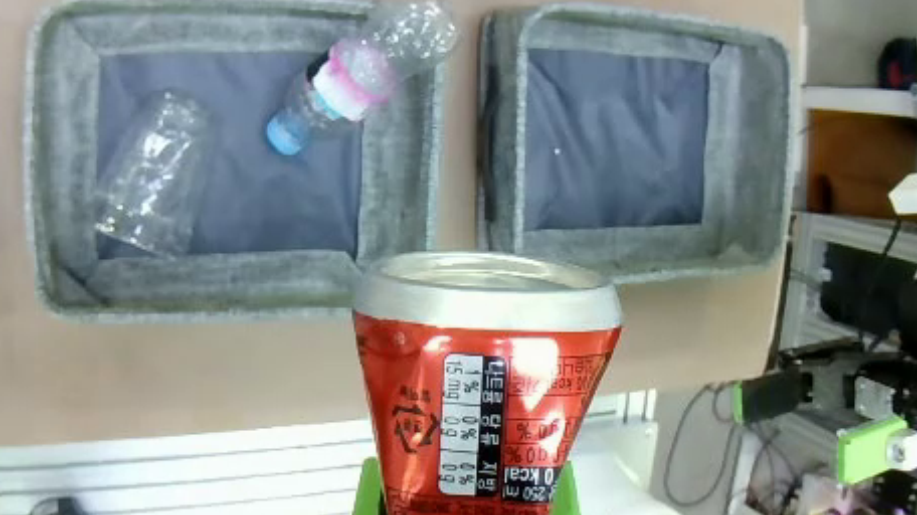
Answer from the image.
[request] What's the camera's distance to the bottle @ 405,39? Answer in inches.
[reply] Approx. 17.3 in
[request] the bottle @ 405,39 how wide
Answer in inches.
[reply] Approx. 1.9 in
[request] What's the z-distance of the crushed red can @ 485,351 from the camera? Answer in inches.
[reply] Approx. 4.2 in
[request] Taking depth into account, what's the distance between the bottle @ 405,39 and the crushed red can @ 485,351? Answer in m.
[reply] Approx. 0.382 m
